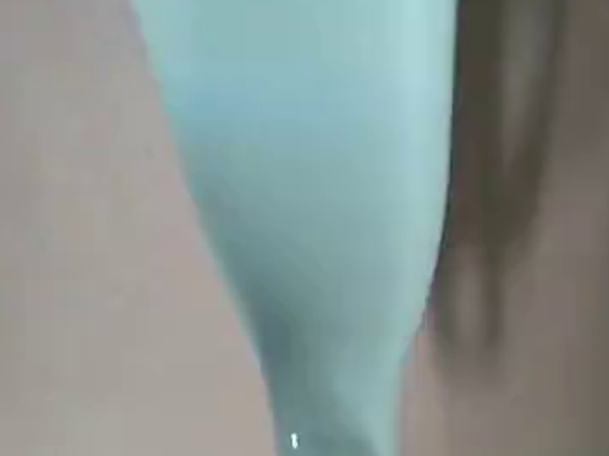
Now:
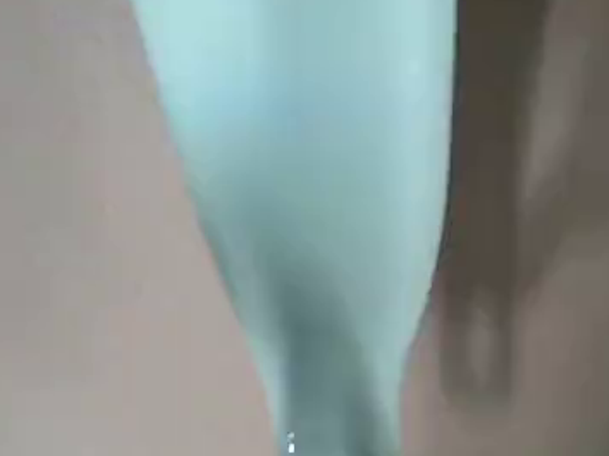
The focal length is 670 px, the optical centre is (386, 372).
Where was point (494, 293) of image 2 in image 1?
[487, 282]
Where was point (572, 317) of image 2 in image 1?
[562, 299]
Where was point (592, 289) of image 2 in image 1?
[578, 271]
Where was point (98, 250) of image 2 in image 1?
[118, 272]
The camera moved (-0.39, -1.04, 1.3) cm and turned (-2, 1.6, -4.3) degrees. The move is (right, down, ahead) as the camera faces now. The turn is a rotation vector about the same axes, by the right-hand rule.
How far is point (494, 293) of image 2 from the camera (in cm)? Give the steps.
In image 1: (487, 282)
Lens distortion: small
Corrected for the turn = (487, 282) rotated by (2, -1.6, 4.3) degrees = (476, 266)
Disparity in y = 266 - 293 = -27 px
Pixels from centre = 266 - 372 = -106 px
Depth = (focal length * move down - pixels from centre * move ahead) / disparity = (670 * (-1.04) - (-106) * 1.3) / (-27) = (-696.8 - (-137.8)) / (-27) = -559 / (-27) = 20.7 cm
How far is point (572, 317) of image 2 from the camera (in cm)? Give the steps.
In image 1: (562, 299)
Lens distortion: small
Corrected for the turn = (562, 299) rotated by (2, -1.6, 4.3) degrees = (549, 289)
Disparity in y = 289 - 317 = -28 px
Pixels from centre = 289 - 372 = -83 px
Depth = (focal length * move down - pixels from centre * move ahead) / disparity = (670 * (-1.04) - (-83) * 1.3) / (-28) = (-696.8 - (-107.9)) / (-28) = -588.9 / (-28) = 21.0 cm
